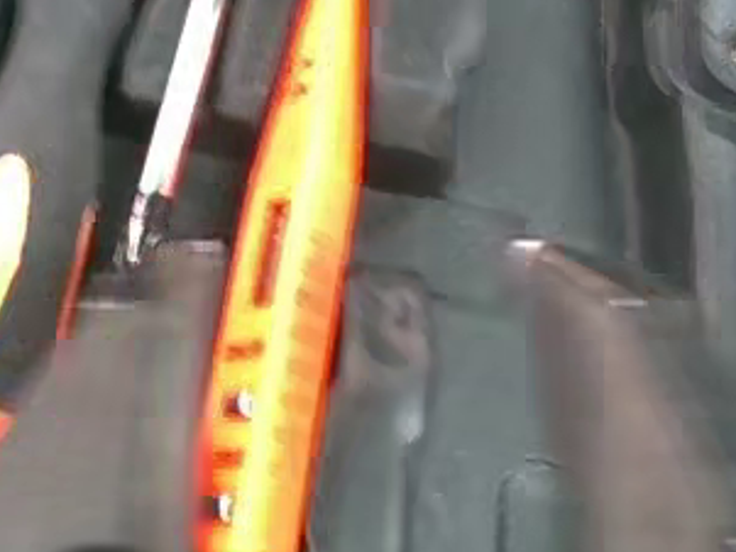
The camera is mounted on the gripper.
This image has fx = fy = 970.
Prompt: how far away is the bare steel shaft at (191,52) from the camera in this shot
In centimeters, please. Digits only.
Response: 15.6

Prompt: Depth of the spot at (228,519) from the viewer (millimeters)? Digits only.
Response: 125

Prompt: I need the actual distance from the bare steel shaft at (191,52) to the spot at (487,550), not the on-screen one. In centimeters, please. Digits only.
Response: 9.1

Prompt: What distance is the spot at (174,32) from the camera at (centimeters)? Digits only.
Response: 15.8

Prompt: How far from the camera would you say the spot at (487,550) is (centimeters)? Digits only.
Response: 15.1

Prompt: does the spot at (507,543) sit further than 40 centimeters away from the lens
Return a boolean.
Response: False

